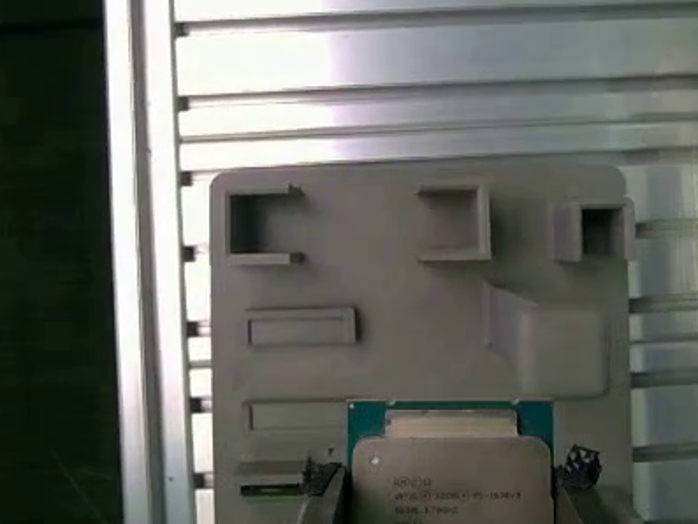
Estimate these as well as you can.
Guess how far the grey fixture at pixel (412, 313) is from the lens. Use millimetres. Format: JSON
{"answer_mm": 364}
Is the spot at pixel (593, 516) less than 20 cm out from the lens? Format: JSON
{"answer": true}
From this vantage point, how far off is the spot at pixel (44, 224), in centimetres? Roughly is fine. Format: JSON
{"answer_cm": 124}
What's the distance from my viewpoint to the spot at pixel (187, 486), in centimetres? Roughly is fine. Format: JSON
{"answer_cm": 38}
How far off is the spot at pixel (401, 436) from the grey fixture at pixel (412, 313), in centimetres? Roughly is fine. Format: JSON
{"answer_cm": 21}
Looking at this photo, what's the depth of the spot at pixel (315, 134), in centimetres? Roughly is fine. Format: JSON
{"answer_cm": 37}
